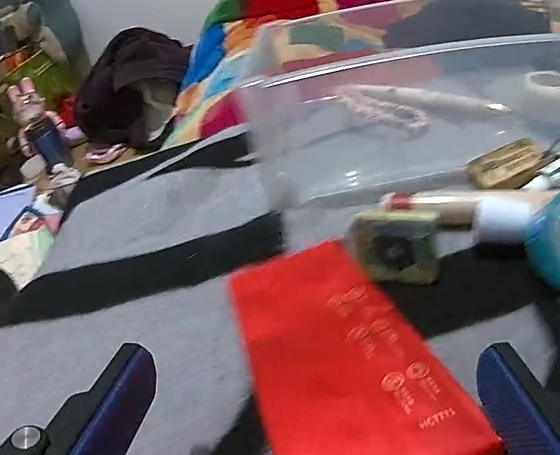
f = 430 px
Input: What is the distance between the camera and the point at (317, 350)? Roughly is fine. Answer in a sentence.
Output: I'd say 5 inches.
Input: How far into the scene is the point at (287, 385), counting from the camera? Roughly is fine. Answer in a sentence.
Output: Its depth is about 5 inches.
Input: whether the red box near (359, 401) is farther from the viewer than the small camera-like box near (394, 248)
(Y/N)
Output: N.
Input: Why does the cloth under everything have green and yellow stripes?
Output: The cloth's stripes are actually black and grey, not green and yellow.
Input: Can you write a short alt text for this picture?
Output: A red packet lies on a striped cloth between gripper fingers, with a clear plastic bin and small items behind it.
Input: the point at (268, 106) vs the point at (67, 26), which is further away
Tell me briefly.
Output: The point at (67, 26), I'd say.
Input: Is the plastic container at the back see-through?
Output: Yes, the plastic container is clear.
